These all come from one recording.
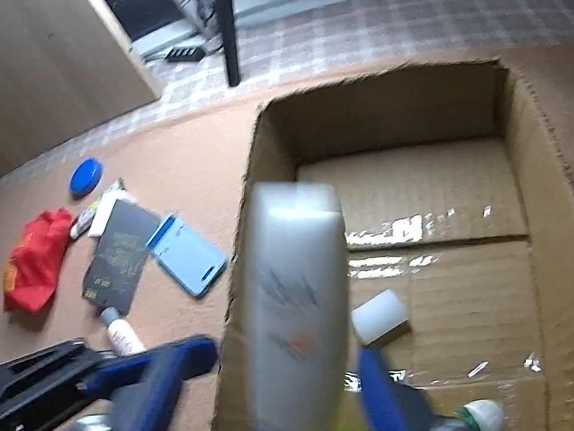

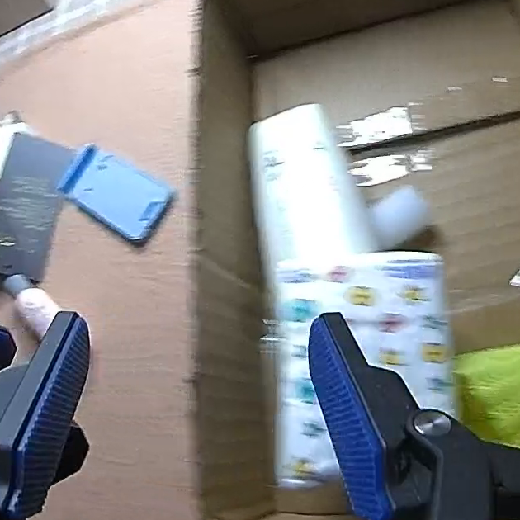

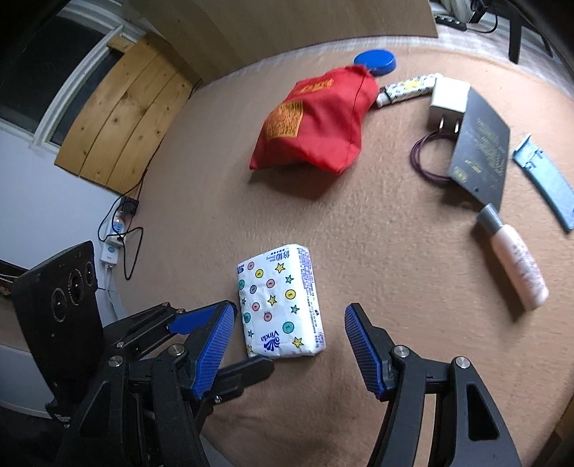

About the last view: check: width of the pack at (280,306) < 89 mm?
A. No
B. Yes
B

